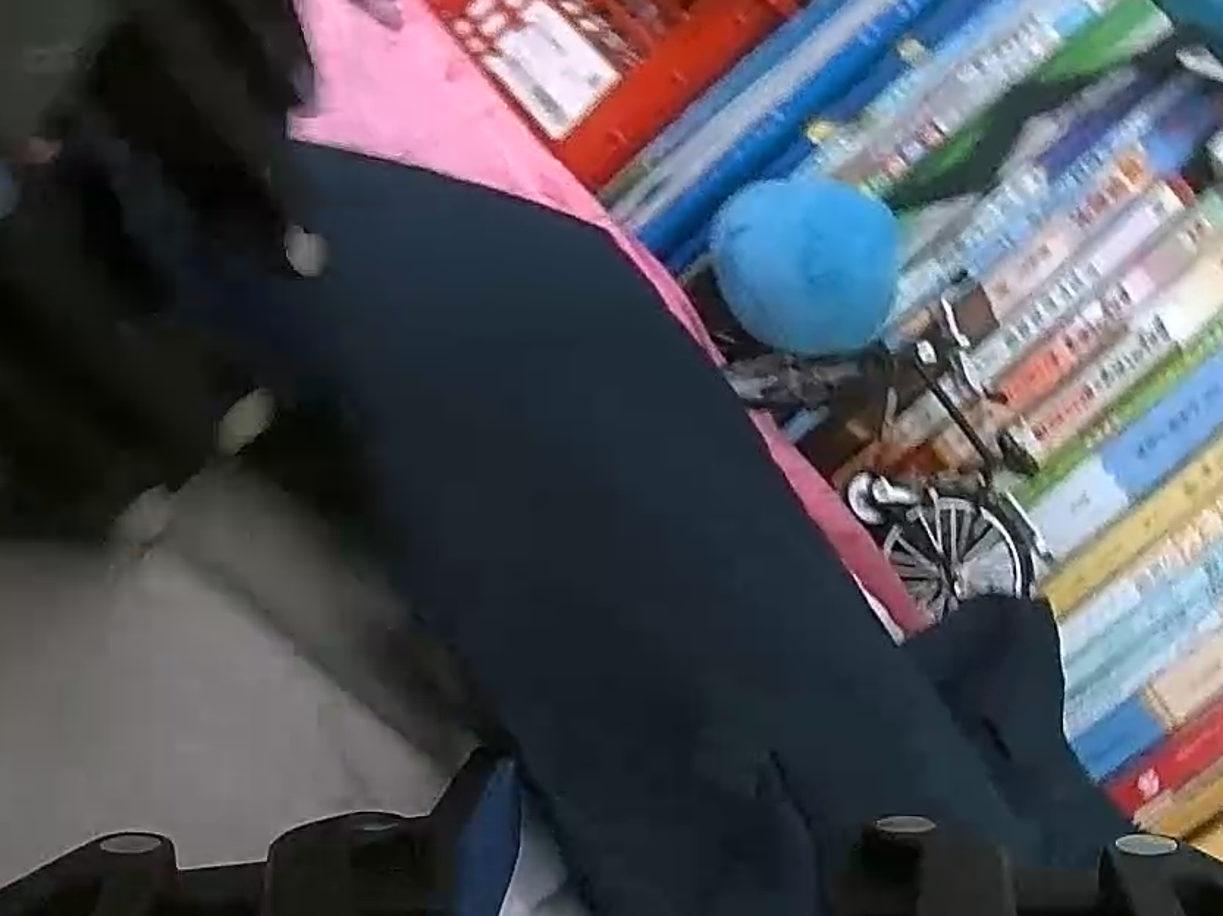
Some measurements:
In the picture, would the red crate at (x=602, y=5) be moved right or left to get to the blue plush ball? right
Is the blue plush ball too wide relative to a 3 cm gripper opening? Write 1 for yes and 0 for no. 1
In the wrist camera image, which vertical direction is the blue plush ball from the red crate at (x=602, y=5)? Reply with down or up. down
